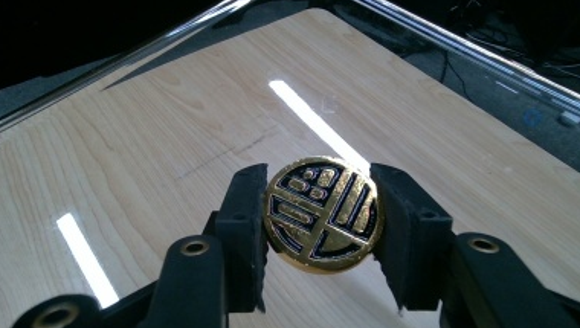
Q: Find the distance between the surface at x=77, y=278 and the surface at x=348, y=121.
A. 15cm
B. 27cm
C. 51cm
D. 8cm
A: B
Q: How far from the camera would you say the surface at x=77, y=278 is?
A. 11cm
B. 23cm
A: B
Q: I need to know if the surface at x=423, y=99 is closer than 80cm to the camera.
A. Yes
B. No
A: A
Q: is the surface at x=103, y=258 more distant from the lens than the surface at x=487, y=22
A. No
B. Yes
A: A
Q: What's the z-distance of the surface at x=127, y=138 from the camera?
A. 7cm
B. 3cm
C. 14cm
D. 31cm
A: D
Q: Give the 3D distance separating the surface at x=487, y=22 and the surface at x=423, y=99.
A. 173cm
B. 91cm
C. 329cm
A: A
